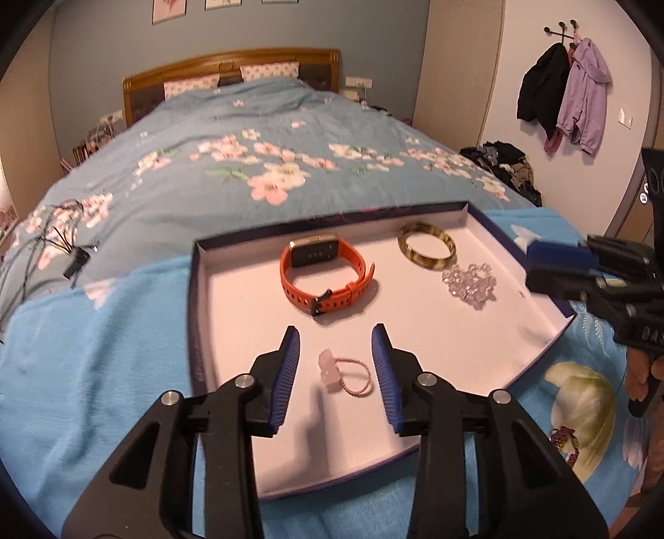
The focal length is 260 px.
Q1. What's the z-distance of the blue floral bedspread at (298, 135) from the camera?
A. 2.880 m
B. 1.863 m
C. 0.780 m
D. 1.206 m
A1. C.

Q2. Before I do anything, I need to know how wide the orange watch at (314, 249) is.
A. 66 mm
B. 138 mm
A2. A.

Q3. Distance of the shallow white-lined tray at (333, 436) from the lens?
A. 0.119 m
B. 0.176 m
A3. A.

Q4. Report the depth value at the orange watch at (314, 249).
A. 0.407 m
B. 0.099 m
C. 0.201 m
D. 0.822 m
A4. C.

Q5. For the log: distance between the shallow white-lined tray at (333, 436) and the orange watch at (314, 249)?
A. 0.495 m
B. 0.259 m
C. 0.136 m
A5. C.

